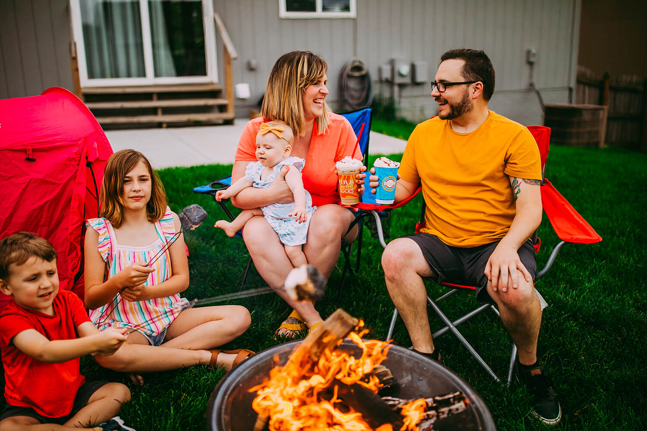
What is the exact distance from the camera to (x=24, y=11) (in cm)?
691

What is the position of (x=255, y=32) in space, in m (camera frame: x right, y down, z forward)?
(-1.10, -3.00, 8.02)

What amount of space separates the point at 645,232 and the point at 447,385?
3128 mm

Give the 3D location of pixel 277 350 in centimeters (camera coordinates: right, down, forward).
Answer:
(-14, 42, 154)

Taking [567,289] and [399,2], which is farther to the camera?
[399,2]

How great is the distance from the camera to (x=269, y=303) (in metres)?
2.79

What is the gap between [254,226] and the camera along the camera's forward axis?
94.7 inches

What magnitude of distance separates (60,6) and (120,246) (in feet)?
21.8

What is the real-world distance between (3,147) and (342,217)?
157cm

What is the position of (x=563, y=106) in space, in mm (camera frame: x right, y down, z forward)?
(3893, -1769, 7973)

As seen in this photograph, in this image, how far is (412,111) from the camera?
9.25 meters

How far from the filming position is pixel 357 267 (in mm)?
3084

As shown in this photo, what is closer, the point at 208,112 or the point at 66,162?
the point at 66,162

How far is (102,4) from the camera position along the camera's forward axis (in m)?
7.51

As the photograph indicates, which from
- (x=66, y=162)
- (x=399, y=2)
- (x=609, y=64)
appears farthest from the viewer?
(x=609, y=64)

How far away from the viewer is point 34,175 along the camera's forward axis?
2.22 metres

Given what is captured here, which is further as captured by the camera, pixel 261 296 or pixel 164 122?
pixel 164 122

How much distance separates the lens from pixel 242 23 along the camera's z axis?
7906 millimetres

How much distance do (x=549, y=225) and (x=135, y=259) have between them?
3.14m

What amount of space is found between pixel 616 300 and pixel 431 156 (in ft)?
4.72

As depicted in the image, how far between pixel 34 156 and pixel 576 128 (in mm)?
7841

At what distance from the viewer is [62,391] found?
1.69m

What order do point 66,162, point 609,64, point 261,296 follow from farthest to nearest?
point 609,64, point 261,296, point 66,162
